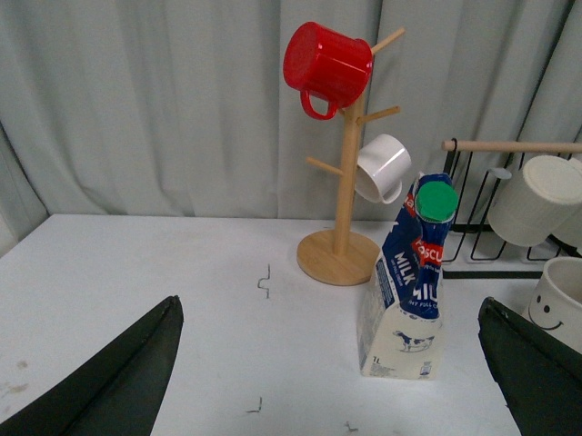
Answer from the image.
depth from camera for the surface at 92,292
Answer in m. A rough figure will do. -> 0.48
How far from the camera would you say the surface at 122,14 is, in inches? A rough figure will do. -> 17
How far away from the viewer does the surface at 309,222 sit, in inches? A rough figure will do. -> 25
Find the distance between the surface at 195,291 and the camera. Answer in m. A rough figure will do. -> 0.48
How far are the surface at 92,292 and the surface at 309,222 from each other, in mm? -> 346
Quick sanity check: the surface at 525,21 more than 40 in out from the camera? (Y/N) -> N
